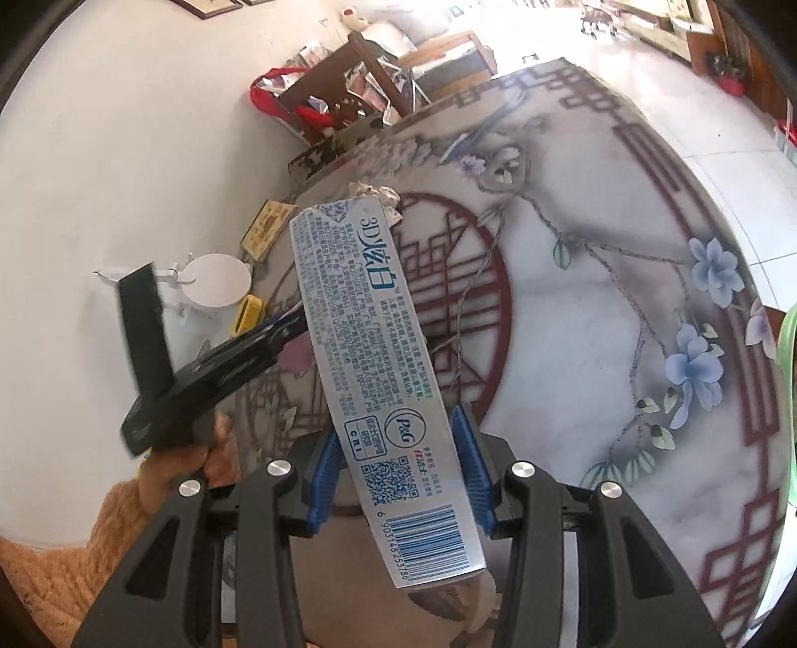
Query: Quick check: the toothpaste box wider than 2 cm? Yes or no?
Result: Yes.
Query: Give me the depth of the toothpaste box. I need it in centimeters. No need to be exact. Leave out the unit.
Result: 10
